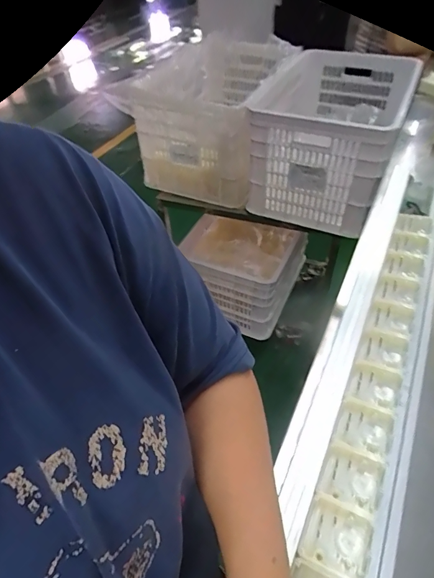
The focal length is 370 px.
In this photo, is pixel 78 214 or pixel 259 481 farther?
pixel 259 481

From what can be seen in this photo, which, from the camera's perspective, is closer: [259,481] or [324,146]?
[259,481]

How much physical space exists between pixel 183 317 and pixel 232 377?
0.096m

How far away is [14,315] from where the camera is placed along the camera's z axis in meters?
0.180

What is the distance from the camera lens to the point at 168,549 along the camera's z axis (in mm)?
256

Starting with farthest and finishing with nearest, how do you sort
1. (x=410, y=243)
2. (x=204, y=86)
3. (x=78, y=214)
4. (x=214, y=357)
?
(x=204, y=86) → (x=410, y=243) → (x=214, y=357) → (x=78, y=214)

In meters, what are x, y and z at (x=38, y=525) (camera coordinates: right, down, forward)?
(-0.090, 0.119, 0.188)

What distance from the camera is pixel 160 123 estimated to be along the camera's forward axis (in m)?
1.101

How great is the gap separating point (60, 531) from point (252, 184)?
3.331ft

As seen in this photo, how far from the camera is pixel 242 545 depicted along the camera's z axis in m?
0.263

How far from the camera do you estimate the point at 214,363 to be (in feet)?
1.058

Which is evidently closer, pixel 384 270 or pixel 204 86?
pixel 384 270

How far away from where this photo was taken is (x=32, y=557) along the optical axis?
0.600 ft

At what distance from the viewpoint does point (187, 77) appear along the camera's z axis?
142.6 cm

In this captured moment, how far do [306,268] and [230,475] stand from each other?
162.2cm

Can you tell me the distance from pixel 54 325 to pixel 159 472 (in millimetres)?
112

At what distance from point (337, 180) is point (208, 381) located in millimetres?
831

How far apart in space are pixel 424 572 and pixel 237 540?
0.501 metres

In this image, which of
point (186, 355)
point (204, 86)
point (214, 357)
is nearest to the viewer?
point (186, 355)

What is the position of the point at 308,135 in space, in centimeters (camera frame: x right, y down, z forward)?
(23.6, -39.4, 96.0)

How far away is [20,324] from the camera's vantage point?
18.1 centimetres

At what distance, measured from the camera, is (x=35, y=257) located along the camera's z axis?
0.190m

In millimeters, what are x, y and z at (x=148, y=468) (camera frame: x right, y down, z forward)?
(-41, 107, 223)
